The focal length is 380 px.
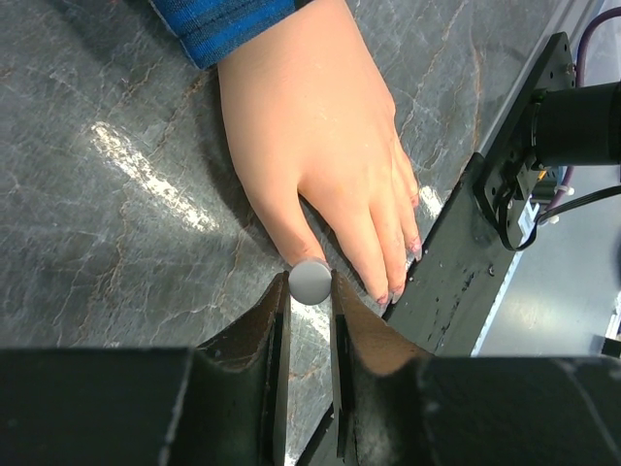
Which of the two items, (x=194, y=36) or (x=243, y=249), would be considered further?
(x=243, y=249)

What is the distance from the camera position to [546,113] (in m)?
0.300

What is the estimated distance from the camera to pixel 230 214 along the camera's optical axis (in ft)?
0.532

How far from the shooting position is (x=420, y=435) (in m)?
0.032

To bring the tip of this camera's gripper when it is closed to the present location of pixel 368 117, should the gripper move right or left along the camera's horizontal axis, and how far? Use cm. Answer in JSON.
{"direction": "right", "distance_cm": 2.3}

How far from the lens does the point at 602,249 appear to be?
0.544 m

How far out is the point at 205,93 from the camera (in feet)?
0.490

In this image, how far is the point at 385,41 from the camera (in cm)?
21.2

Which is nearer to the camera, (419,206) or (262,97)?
(262,97)

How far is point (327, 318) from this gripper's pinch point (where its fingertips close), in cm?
6.5

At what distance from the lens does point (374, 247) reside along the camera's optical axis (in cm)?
18.6

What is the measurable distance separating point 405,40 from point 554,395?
9.08 inches

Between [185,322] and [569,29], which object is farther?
[569,29]

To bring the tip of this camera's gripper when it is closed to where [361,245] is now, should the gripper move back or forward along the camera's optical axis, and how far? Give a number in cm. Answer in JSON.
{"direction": "forward", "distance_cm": 3.2}

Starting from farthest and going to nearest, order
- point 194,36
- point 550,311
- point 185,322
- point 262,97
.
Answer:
1. point 550,311
2. point 185,322
3. point 262,97
4. point 194,36

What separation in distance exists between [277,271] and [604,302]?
62.2 centimetres

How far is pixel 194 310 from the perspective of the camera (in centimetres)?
15.7

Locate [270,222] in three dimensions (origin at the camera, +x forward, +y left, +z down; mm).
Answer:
(157, 19, -5)

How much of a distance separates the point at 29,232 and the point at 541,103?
1.145 feet

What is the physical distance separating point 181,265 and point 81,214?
0.040m

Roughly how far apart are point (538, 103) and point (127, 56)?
1.006ft

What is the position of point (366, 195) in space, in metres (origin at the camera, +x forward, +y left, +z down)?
(0.168, -0.022, -0.017)

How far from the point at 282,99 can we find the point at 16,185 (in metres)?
0.088

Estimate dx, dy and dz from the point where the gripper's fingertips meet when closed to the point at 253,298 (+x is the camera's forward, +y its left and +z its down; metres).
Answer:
(0.026, 0.027, 0.011)

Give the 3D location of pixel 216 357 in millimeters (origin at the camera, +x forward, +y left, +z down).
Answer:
(73, 19, 24)

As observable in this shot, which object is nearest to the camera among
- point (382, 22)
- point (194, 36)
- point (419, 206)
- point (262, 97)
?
point (194, 36)

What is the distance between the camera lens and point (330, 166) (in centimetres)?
15.1
